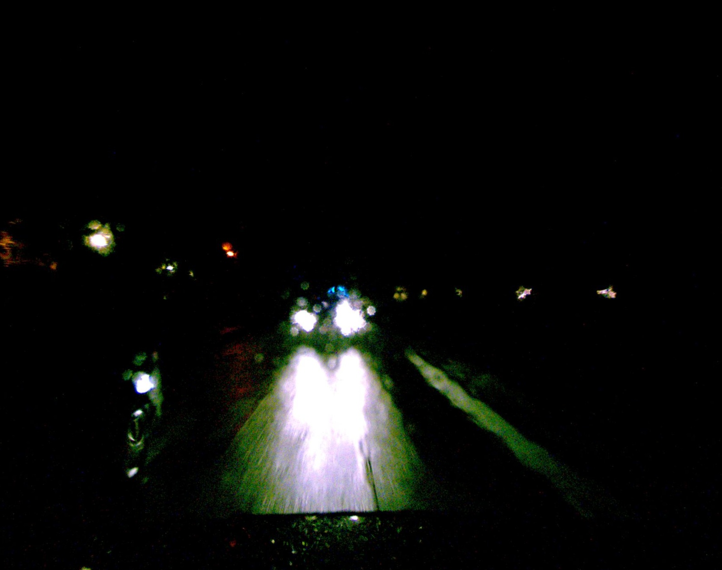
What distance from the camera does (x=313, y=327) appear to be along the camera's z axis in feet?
45.8

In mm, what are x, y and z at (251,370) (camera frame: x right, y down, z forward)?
(-2675, 2074, 9861)

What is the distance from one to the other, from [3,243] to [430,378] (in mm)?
22914

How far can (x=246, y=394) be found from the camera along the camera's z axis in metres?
7.24

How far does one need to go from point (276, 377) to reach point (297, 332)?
1146cm

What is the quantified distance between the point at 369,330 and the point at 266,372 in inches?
410

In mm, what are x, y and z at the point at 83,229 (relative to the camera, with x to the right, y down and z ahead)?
(-46546, -9342, 66660)

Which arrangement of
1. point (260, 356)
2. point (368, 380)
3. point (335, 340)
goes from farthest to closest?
point (335, 340) → point (260, 356) → point (368, 380)

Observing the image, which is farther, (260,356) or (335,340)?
(335,340)

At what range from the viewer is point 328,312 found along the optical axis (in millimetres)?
14005

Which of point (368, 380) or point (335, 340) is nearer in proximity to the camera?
point (368, 380)

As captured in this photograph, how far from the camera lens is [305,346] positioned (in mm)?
14340

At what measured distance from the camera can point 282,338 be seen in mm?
17301

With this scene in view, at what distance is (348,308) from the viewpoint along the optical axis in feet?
48.9

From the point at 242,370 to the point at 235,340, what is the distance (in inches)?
289

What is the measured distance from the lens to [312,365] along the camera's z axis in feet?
33.9

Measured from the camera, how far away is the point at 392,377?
8.51 meters

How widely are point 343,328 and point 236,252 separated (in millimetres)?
16238

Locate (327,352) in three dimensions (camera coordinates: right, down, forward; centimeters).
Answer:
(-105, 209, 1263)

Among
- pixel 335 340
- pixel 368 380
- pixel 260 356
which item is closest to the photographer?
pixel 368 380

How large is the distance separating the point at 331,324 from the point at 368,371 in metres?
5.66

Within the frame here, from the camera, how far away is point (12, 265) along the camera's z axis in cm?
2060
